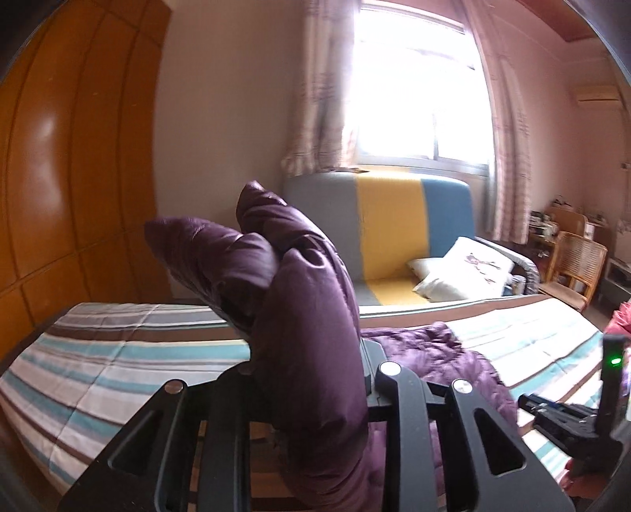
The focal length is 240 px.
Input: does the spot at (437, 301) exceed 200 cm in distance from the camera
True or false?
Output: False.
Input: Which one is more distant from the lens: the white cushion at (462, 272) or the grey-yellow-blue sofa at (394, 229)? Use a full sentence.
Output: In terms of distance to the camera, between the white cushion at (462, 272) and the grey-yellow-blue sofa at (394, 229) the larger belongs to the grey-yellow-blue sofa.
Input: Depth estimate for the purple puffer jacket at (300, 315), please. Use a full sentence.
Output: Judging by eye, the purple puffer jacket at (300, 315) is 7.1 cm from the camera.
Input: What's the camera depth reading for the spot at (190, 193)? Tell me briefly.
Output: The spot at (190, 193) sits 139.3 cm from the camera.
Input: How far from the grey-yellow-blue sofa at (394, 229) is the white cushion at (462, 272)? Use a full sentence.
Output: The actual distance between the white cushion at (462, 272) and the grey-yellow-blue sofa at (394, 229) is close to 45.3 cm.
